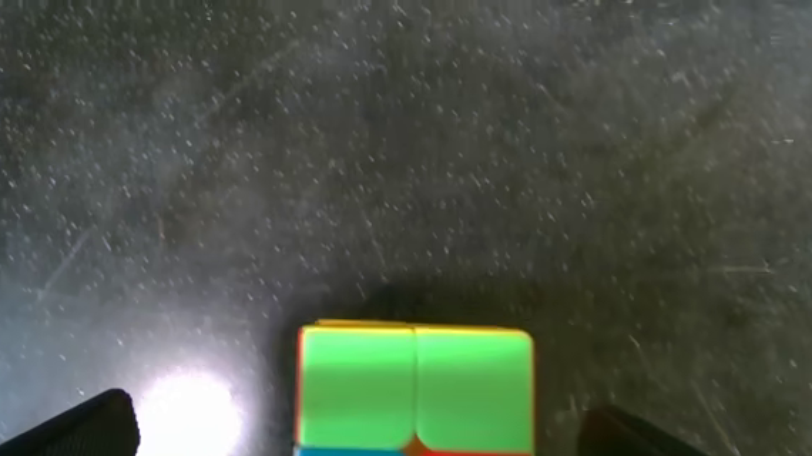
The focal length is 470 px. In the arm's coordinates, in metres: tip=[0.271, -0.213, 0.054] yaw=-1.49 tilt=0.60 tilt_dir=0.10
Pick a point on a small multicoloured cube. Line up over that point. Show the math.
Small multicoloured cube: pixel (413, 415)
Going straight down, the gripper lands at: (359, 404)
Offset right in the image: about 0.012 m
Offset up in the image: about -0.001 m
Image right, in the arm's axes = (cos(yaw), sin(yaw)) = (cos(-1.49), sin(-1.49)) = (0.081, -0.997)
Image up, in the arm's axes = (-sin(yaw), cos(yaw)) = (0.997, 0.081)
Move = offset right * image right + offset up * image up = 0.012 * (0.081, -0.997) + (-0.001) * (0.997, 0.081) = (0.000, -0.012) m
New position = tip + move = (0.271, -0.213) + (0.000, -0.012) = (0.271, -0.225) m
Distance to move = sqrt(0.000^2 + (-0.012)^2) = 0.012 m
Lined up before moving (within 0.02 m)? 0.012 < 0.02, so yes
